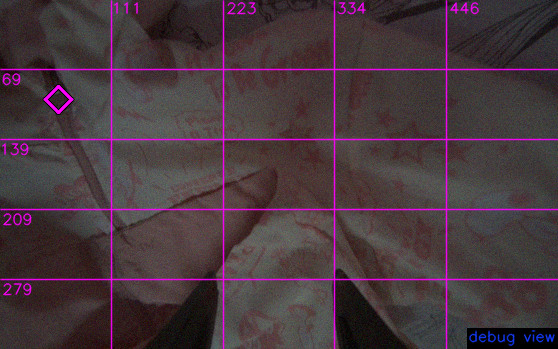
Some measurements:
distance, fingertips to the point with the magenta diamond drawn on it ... 8.3 in
